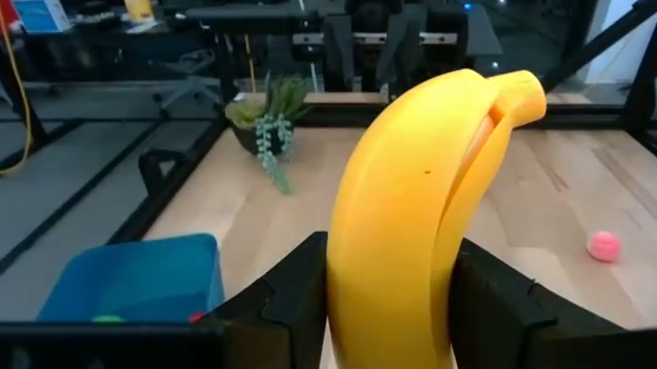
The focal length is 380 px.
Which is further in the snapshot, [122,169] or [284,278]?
[122,169]

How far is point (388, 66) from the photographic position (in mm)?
342

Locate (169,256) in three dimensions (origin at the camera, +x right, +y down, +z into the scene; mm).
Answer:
(-148, 67, 365)

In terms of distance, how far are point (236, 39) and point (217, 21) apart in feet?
0.20

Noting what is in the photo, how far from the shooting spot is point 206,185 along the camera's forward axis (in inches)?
21.92

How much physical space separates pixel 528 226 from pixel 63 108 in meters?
3.59

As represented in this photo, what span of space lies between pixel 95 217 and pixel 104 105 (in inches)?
62.42

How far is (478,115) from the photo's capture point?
7.0 centimetres

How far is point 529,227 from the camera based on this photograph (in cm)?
44.1

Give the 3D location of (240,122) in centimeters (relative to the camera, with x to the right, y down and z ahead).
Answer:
(-13.2, -9.4, 58.7)

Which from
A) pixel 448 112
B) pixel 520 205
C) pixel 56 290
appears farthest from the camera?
pixel 520 205

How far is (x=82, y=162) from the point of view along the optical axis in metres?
2.36

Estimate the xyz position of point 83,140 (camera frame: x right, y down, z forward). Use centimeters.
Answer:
(-162.7, -29.6, 262.3)

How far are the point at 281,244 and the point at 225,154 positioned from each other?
24.7cm

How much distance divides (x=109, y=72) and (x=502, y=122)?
13.072 feet

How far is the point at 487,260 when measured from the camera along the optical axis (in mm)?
81

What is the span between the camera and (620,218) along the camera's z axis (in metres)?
0.45

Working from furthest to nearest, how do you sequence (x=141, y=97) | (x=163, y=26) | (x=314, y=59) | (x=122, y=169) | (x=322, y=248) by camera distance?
1. (x=141, y=97)
2. (x=122, y=169)
3. (x=163, y=26)
4. (x=314, y=59)
5. (x=322, y=248)

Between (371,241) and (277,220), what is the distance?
1.368 feet

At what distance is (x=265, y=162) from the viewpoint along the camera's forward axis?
1.859 ft

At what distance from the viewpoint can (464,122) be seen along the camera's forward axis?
69 mm

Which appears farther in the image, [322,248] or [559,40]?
[559,40]

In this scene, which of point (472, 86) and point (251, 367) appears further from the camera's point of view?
point (472, 86)
